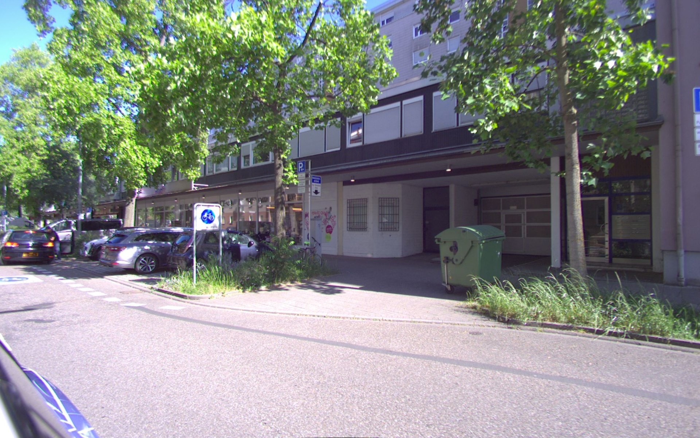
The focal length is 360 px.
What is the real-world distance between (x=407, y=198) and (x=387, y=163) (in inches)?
79.1

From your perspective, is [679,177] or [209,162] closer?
[679,177]

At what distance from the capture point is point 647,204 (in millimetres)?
10489

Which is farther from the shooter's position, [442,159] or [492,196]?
[492,196]

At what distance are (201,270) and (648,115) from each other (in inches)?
503

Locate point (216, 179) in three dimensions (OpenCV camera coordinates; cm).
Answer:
(-896, -258, 2549)

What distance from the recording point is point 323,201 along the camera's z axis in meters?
18.4

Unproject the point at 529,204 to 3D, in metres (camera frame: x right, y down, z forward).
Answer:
(8.61, -0.60, 16.92)

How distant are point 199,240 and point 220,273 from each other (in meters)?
0.98

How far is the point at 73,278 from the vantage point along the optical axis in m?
11.5

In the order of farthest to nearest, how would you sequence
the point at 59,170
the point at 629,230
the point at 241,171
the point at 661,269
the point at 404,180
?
the point at 59,170 → the point at 241,171 → the point at 404,180 → the point at 629,230 → the point at 661,269

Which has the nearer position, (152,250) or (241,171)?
(152,250)

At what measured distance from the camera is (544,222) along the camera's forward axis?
648 inches

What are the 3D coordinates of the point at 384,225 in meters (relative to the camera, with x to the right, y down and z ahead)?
(1.80, 0.31, 16.43)

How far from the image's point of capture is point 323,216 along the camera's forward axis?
724 inches

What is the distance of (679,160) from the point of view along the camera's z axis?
7.99 metres

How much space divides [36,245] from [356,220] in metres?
13.3

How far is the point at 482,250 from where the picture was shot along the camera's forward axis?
24.0ft

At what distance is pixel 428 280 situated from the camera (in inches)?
384

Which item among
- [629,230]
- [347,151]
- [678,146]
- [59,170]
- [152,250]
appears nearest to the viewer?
[678,146]

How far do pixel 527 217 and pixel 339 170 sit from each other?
906 centimetres

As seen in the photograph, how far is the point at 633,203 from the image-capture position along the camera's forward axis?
12.7 meters

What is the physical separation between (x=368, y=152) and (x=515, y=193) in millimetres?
7282
